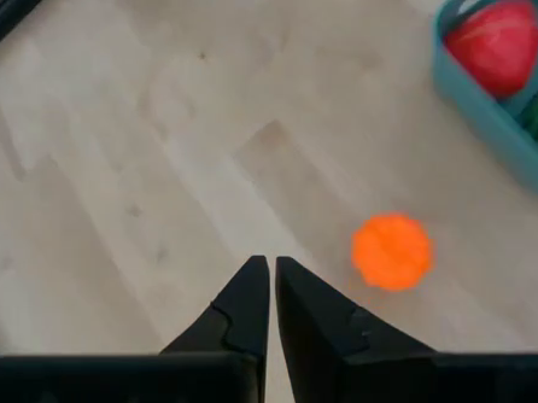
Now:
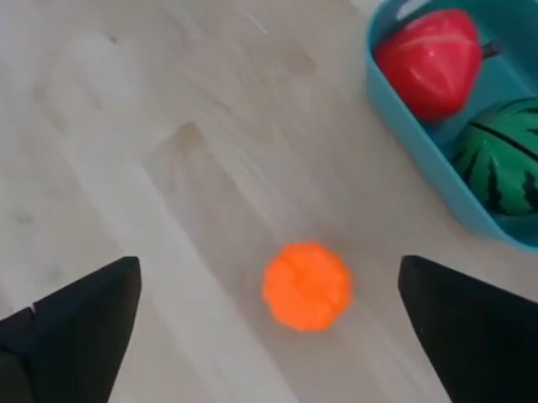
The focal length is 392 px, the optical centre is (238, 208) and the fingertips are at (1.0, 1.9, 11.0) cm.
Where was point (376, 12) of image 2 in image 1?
[441, 9]
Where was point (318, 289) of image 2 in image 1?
[404, 253]
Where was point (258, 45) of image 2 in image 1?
[332, 50]
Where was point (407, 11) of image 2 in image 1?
[467, 5]
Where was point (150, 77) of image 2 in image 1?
[236, 86]
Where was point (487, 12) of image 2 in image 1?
out of view
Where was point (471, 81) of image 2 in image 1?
[533, 60]
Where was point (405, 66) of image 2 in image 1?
[473, 53]
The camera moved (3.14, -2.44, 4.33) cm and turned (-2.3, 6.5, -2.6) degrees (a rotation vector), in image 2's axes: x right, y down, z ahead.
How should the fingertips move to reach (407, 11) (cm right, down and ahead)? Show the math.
Match in image 1: (467, 5)
Lens distortion: small, but the parallax is too slight for a reliable depth
Estimated depth ≈ 22.1 cm
Right of the camera ≈ 9.6 cm
Down from the camera ≈ -11.3 cm
Offset = (right, down, depth) - fingertips = (9.6, -11.3, 22.1) - (1.0, 1.9, 11.0) = (8.6, -13.2, 11.1) cm
Between the fingers? no
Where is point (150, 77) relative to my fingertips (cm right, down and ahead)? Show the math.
Match in image 1: (236, 86)
Lens distortion: small
With the camera's turn undone = (236, 86) rotated by (2.3, -6.5, 2.6) degrees = (197, 67)
Parallax in x = 197 - 150 = 47 px
Pixels from centre = 197 - 238 = -41 px
Depth = (focal length * move right - pixels from centre * move ahead) / parallax = (392 * 3.14 - (-41) * 4.33) / 47 = (1230.88 - (-177.53)) / 47 = 1408.41 / 47 = 30.0 cm
Right of the camera = (x - centre x) * depth / focal length = (150 - 238) * 30.0 / 392 = -6.7 cm
Down from the camera = (y - centre y) * depth / focal length = (77 - 208) * 30.0 / 392 = -10.0 cm
Offset = (right, down, depth) - fingertips = (-6.7, -10.0, 30.0) - (1.0, 1.9, 11.0) = (-7.7, -11.9, 19.0) cm
Between the fingers? no
